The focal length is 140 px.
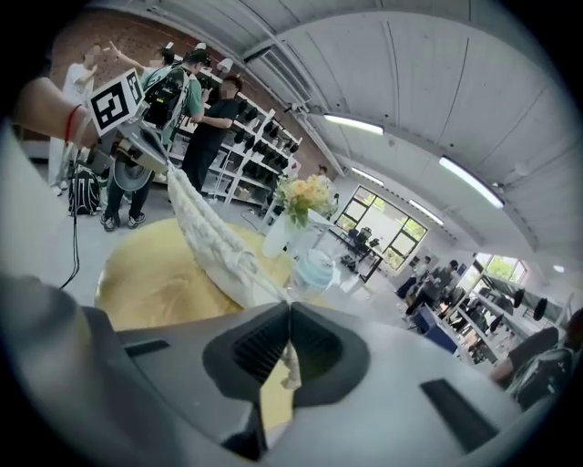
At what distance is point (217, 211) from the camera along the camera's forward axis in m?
2.239

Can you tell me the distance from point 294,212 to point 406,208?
538.0 cm

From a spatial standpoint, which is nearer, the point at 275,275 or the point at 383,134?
the point at 275,275

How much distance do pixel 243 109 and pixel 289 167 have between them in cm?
174.3

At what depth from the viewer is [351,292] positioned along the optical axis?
2.394m

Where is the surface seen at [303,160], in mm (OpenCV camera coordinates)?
(313, -2426, 4180)

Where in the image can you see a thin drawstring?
[292,361]

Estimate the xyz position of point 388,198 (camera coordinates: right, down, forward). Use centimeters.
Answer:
(338.4, -127.6, 428.5)

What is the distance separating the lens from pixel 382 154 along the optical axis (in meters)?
2.936

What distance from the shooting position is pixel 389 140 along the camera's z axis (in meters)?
2.236

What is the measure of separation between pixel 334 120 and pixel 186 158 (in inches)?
103.67

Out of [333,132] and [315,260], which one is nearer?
[315,260]

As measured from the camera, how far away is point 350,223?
4937 millimetres

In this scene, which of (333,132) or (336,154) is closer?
(333,132)

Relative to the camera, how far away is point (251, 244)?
1.709 feet

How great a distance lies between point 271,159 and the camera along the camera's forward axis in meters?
2.729

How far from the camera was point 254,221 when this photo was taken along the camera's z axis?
2.717m

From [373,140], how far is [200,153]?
3496 millimetres
